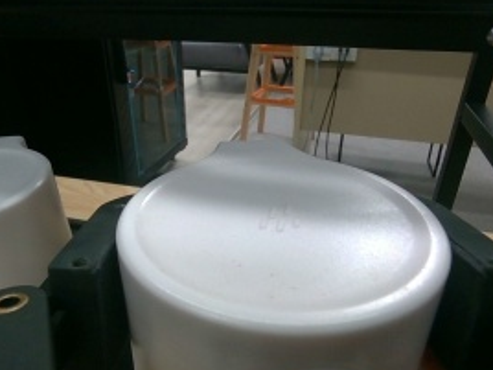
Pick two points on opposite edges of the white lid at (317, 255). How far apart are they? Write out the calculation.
Real size: about 5.0 cm
Edge pixels: (139, 193), (434, 296)
Size in pixels = sqrt((434 - 139)^2 + (296 - 193)^2) = 312 px
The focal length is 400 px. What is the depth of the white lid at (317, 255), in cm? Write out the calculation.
Distance = focal length * real size / size in pixels = 400 * 5.0 / 312 = 6.4 cm
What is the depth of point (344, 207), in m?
0.068
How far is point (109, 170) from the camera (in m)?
1.447
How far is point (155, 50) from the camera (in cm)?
196.3
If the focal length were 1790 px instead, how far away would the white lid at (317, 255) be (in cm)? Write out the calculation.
Distance = focal length * real size / size in pixels = 1790 * 5.0 / 312 = 28.7 cm
